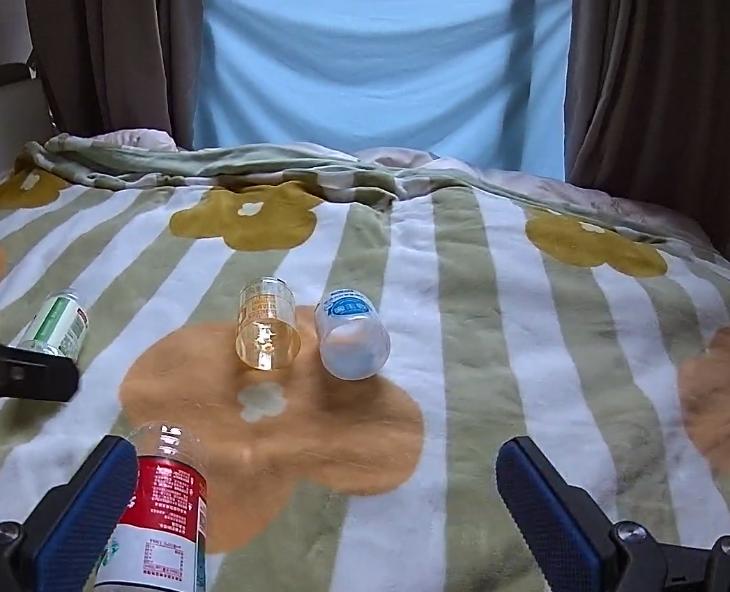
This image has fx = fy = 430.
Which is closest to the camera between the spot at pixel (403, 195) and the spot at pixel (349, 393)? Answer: the spot at pixel (349, 393)
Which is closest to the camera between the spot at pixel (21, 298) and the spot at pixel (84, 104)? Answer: the spot at pixel (21, 298)
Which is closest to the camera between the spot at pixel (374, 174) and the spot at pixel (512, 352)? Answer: the spot at pixel (512, 352)
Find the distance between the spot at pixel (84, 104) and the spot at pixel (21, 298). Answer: around 87.1 cm
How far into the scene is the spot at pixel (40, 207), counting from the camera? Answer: around 63.8 cm
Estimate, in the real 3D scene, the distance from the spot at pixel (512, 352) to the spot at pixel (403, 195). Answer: around 39.6 cm
